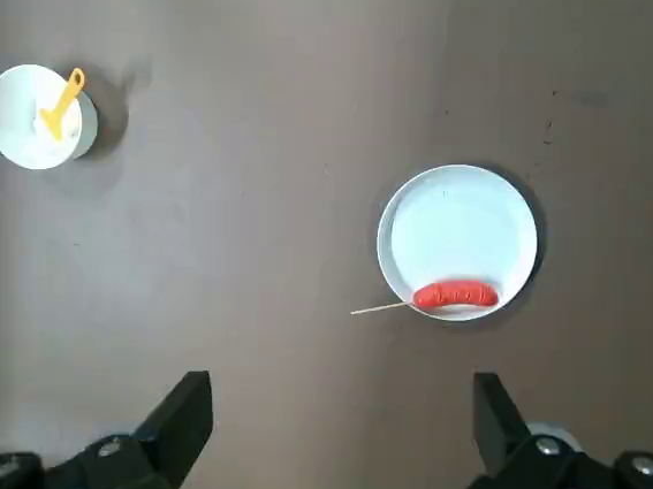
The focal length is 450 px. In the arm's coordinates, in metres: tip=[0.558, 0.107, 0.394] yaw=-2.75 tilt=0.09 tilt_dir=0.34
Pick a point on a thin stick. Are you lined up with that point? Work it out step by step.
Thin stick: pixel (400, 304)
Going straight down, the gripper lands at: (391, 230)
Error right in the image: about 0.011 m
Error up in the image: about -0.091 m
Image right, in the arm's axes = (cos(yaw), sin(yaw)) = (cos(-2.75), sin(-2.75)) = (-0.924, -0.382)
Image up, in the arm's axes = (-sin(yaw), cos(yaw)) = (0.382, -0.924)
Move = error right * image right + error up * image up = 0.011 * (-0.924, -0.382) + (-0.091) * (0.382, -0.924) = (-0.045, 0.080) m
Target = tip + move = (0.558, 0.107) + (-0.045, 0.080) = (0.513, 0.187) m
Length of the move = sqrt((-0.045)^2 + 0.080^2) = 0.092 m
Lined up (within 0.02 m)? 0.092 >= 0.02, so no
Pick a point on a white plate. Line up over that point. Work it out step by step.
White plate: pixel (456, 223)
Going straight down, the gripper lands at: (391, 230)
Error right in the image: about 0.077 m
Error up in the image: about 0.009 m
Image right, in the arm's axes = (cos(yaw), sin(yaw)) = (cos(-2.75), sin(-2.75)) = (-0.924, -0.382)
Image up, in the arm's axes = (-sin(yaw), cos(yaw)) = (0.382, -0.924)
Move = error right * image right + error up * image up = 0.077 * (-0.924, -0.382) + 0.009 * (0.382, -0.924) = (-0.068, -0.038) m
Target = tip + move = (0.558, 0.107) + (-0.068, -0.038) = (0.490, 0.069) m
Length of the move = sqrt((-0.068)^2 + (-0.038)^2) = 0.078 m
Already lined up (within 0.02 m)? 0.078 >= 0.02, so no
